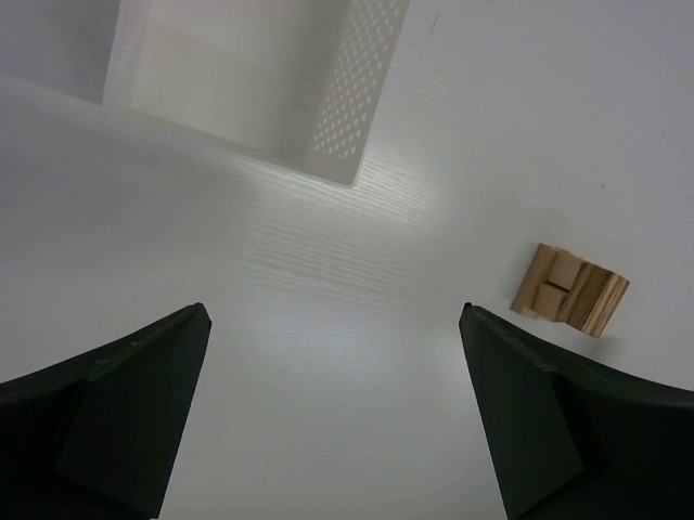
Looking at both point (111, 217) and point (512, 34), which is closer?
point (111, 217)

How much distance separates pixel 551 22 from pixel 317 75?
0.690ft

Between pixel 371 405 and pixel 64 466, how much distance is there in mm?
353

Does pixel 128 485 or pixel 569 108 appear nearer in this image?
pixel 128 485

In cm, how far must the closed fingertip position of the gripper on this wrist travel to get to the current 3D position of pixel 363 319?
22.5

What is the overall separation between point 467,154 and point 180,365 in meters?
0.302

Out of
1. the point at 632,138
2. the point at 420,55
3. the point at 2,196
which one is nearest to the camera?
the point at 2,196

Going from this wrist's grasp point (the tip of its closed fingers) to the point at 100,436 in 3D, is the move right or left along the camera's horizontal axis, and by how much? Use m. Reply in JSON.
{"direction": "left", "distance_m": 0.044}

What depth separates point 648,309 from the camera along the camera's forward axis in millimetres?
528

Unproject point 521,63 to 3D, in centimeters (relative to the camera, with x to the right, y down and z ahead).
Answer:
(14.1, -16.4, 35.0)

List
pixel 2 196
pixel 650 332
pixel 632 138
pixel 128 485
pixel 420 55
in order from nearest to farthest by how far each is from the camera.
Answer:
pixel 128 485, pixel 2 196, pixel 420 55, pixel 632 138, pixel 650 332

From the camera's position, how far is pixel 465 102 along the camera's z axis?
343mm

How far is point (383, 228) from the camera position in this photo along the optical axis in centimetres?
35.0

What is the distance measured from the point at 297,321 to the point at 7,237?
0.655ft

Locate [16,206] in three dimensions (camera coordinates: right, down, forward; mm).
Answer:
(-201, -32, 252)

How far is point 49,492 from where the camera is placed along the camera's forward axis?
7.3 centimetres

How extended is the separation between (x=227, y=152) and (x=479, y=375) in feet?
0.749

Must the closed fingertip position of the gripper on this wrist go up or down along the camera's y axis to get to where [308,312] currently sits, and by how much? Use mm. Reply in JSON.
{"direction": "down", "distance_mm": 24}

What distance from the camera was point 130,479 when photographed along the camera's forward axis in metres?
0.097

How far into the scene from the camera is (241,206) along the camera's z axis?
302mm

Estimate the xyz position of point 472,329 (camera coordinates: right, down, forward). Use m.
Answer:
(0.039, 0.022, 0.135)

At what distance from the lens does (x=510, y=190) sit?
0.387 m

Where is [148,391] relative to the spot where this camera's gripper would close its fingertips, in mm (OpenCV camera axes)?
(-44, 14, -43)

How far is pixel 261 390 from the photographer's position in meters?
0.356

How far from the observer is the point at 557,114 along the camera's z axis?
38.1cm

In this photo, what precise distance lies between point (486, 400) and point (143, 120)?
0.253 m

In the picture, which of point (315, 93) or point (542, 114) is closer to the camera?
point (315, 93)
